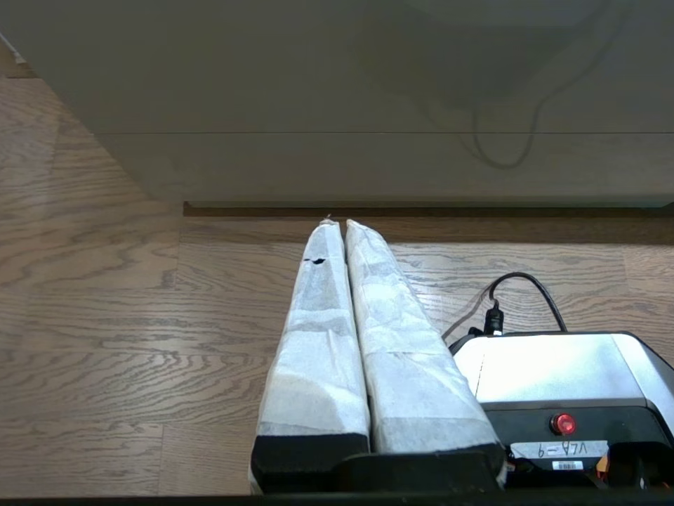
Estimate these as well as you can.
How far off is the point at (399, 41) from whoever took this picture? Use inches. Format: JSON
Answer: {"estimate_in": 18.4}
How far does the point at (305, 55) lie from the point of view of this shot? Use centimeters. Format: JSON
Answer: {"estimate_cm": 48.2}
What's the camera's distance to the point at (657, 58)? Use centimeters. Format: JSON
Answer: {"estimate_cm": 52.8}
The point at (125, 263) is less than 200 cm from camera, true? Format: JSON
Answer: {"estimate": true}
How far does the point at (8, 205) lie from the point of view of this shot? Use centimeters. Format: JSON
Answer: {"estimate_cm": 93.9}
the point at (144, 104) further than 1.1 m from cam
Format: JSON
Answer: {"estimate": false}
